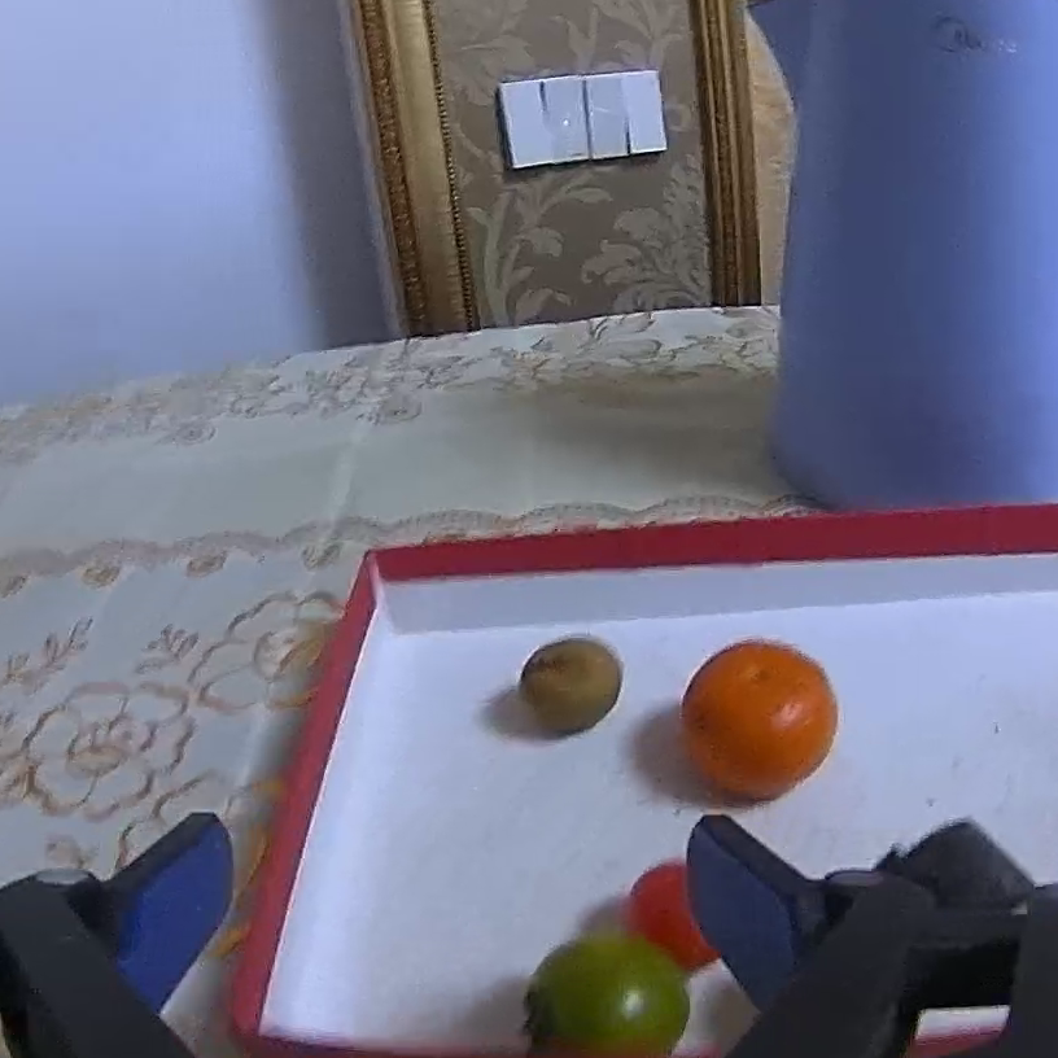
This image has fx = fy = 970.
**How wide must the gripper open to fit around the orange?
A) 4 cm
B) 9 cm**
A

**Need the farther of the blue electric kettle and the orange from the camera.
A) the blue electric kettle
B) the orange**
A

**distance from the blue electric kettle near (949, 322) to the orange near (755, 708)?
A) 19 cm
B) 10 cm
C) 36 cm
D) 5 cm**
A

